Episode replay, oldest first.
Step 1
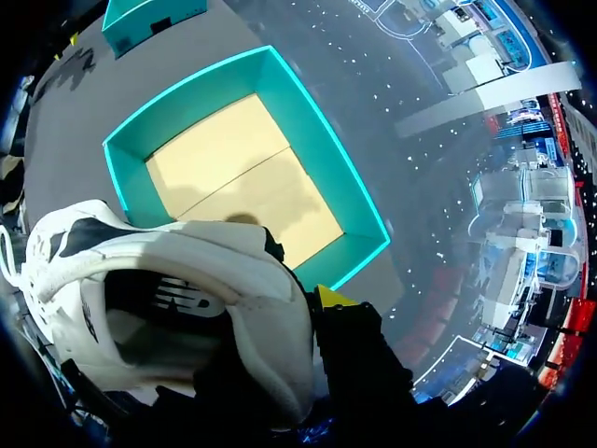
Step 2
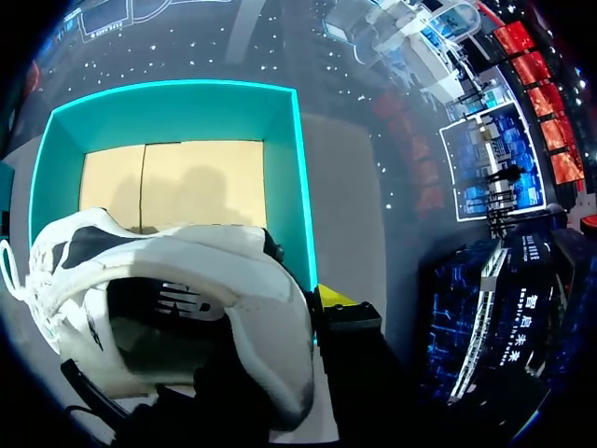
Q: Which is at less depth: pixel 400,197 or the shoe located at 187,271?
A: the shoe located at 187,271
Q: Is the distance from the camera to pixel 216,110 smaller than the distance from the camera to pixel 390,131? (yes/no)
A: yes
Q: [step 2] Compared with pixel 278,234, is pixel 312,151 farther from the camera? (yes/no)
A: yes
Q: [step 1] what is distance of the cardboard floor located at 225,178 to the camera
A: 343 millimetres
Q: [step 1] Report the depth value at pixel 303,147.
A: 337 millimetres
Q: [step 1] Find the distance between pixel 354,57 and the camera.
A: 421 millimetres
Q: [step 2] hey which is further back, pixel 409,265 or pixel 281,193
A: pixel 409,265
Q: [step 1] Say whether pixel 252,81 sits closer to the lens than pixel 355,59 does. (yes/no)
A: yes
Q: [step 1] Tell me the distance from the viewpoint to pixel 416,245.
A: 495 millimetres
